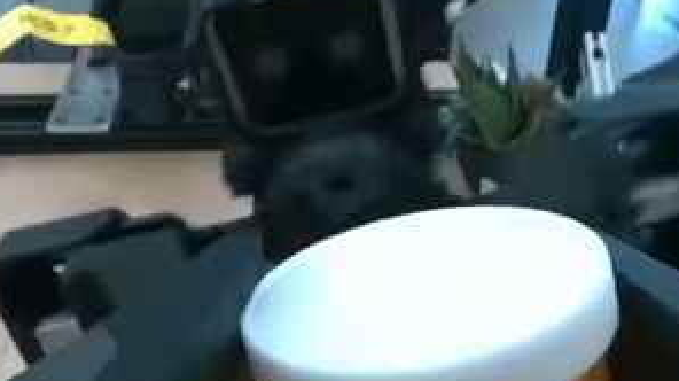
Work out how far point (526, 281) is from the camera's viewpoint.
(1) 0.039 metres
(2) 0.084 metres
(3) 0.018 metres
2
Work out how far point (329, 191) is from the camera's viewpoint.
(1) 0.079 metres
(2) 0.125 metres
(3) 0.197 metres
3
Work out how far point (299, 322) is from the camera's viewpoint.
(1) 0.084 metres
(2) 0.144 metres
1
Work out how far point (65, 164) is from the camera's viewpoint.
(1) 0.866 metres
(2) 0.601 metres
2
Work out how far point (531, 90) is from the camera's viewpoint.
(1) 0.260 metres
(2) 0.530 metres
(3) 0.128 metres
2
